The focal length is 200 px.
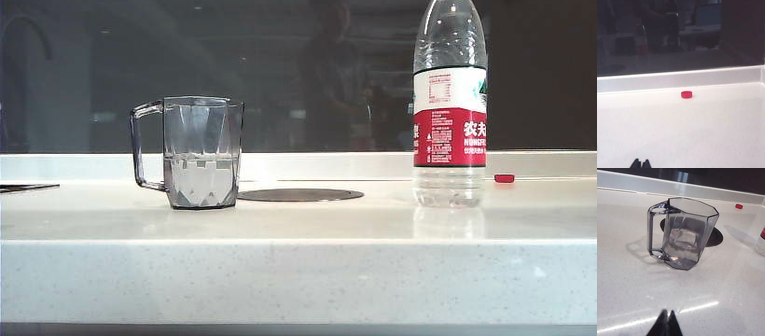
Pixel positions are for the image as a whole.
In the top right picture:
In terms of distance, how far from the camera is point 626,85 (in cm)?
65.4

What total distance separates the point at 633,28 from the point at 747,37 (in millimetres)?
369

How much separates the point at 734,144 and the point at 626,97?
37.9 centimetres

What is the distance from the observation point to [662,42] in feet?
2.137

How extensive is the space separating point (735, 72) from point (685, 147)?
392 mm

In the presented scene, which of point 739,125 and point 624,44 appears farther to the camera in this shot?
point 624,44

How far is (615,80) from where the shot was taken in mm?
644

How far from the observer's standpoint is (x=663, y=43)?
65.2cm

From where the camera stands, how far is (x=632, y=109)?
0.542 m

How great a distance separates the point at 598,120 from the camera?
480mm

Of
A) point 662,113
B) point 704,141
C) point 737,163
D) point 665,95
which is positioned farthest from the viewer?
point 665,95

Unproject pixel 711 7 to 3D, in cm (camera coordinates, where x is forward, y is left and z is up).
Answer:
(63.6, -9.1, 23.4)

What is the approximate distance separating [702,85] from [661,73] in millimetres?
142

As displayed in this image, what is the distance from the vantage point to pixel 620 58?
651 mm

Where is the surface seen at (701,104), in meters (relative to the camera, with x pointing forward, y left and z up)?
(0.544, -0.056, -0.056)

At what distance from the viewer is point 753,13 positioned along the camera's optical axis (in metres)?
0.657

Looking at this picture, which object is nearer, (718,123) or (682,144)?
(682,144)
